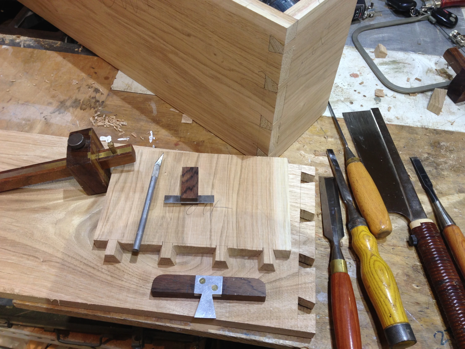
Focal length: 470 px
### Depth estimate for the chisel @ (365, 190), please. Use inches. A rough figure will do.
Roughly 27 in.

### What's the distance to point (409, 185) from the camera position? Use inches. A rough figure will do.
Roughly 28 in.

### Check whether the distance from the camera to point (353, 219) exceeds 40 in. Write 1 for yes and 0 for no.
0

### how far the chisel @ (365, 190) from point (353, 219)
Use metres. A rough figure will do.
Roughly 0.05 m.

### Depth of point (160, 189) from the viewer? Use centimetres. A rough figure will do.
Roughly 65 cm.

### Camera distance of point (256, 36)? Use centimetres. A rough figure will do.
Roughly 59 cm.

